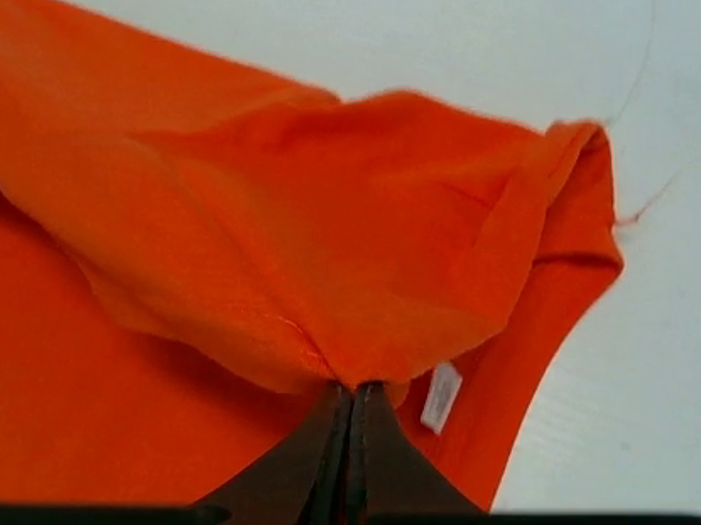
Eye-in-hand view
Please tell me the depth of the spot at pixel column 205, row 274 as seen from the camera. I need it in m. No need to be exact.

0.21 m

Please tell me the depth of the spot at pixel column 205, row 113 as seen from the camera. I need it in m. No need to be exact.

0.29 m

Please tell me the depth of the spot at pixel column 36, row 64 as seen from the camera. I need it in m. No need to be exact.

0.28 m

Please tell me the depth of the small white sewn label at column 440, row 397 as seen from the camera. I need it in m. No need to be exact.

0.26 m

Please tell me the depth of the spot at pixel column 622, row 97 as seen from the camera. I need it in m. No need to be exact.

0.32 m

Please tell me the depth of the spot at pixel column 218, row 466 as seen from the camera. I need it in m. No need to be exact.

0.27 m

